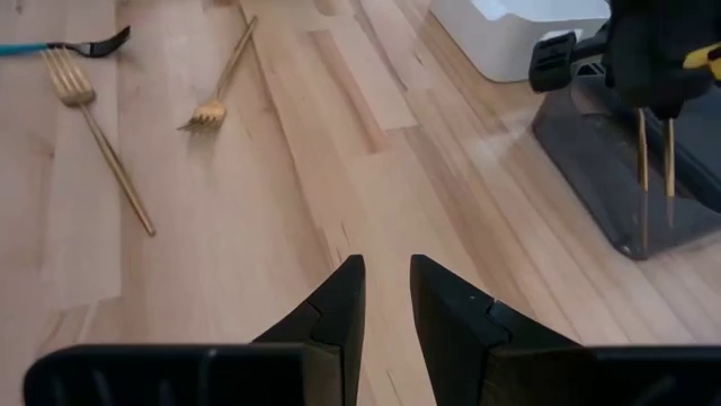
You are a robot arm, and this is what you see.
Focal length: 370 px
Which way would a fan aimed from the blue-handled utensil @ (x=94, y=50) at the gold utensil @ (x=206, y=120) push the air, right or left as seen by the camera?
right
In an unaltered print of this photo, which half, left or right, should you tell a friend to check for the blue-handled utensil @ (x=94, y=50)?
left
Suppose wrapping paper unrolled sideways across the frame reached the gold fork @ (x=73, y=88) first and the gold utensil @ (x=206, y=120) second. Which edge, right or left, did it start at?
left
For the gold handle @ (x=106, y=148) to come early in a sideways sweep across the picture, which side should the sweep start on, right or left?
left
